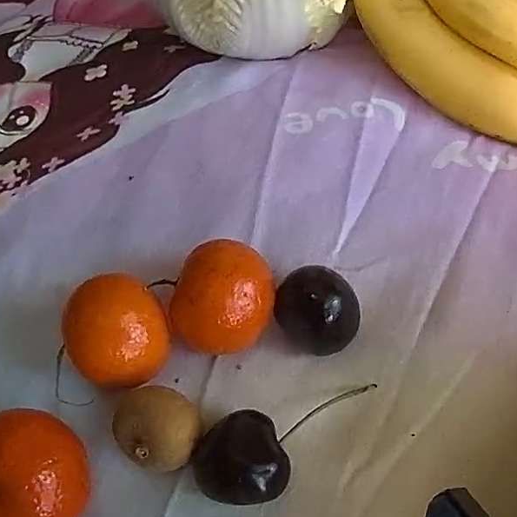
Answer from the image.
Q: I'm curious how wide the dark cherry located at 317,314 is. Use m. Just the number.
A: 0.028
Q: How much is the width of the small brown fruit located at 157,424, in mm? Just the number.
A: 26
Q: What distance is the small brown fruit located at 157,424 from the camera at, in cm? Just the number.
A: 15.1
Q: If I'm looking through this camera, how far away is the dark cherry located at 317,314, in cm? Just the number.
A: 15.9
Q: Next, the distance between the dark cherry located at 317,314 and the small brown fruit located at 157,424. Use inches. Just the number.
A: 2.3
